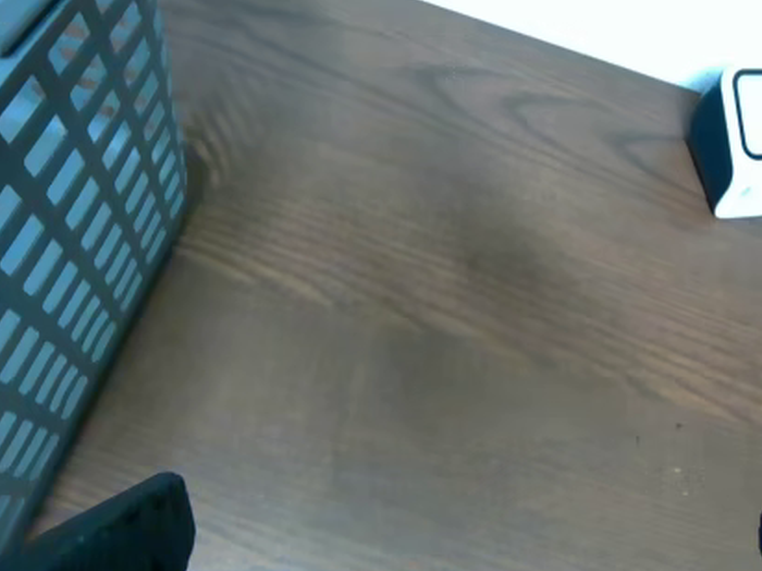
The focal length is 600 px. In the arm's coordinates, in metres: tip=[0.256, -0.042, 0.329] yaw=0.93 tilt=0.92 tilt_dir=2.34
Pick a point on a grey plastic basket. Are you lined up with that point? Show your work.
Grey plastic basket: at (30, 156)
Going straight down, the gripper lands at: (358, 560)
Error right in the picture ≈ -0.153 m
Error up in the picture ≈ 0.139 m
Picture right, in the arm's axes = (cos(yaw), sin(yaw)) = (cos(0.93), sin(0.93)) = (0.598, 0.802)
Picture up, in the arm's axes = (-sin(yaw), cos(yaw)) = (-0.802, 0.598)
Move = error right × picture right + error up × picture up = -0.153 × (0.598, 0.802) + 0.139 × (-0.802, 0.598) = (-0.203, -0.040) m
Goal = tip + move = (0.256, -0.042) + (-0.203, -0.040) = (0.053, -0.082) m
Length of the move = √((-0.203)² + (-0.040)²) = 0.207 m
Lined up (within 0.02 m)? 0.207 ≥ 0.02, so no
